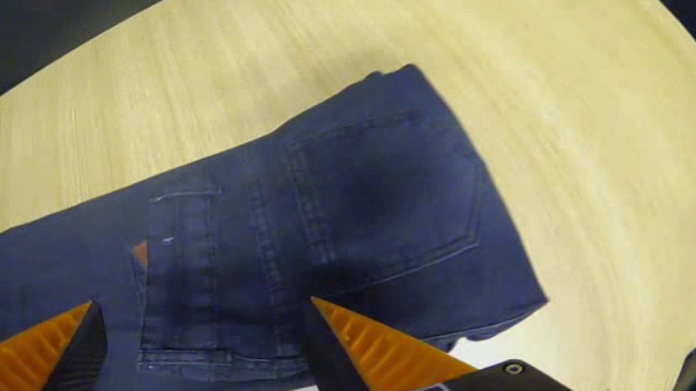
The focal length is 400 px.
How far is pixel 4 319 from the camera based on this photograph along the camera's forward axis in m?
0.26

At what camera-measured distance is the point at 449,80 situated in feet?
0.94

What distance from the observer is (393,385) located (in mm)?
100

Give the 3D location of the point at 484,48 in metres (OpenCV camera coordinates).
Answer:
(0.124, -0.126, 0.292)

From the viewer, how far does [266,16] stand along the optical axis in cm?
33.4

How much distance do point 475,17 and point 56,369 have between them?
376mm

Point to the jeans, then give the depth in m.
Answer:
(335, 237), 0.235 m

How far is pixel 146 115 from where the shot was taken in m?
0.32

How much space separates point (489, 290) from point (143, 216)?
24.9 cm

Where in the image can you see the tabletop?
[580, 102]

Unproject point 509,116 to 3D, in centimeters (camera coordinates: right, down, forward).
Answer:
(12.6, -5.9, 27.3)

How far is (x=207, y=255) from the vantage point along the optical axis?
0.796 feet

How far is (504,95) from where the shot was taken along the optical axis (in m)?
0.28

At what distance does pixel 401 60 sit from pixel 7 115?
46.8 cm

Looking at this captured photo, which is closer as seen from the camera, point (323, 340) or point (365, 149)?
point (323, 340)

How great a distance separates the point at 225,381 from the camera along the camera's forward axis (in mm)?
222

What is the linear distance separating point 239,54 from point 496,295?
300 millimetres

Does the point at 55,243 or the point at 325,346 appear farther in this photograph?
the point at 55,243
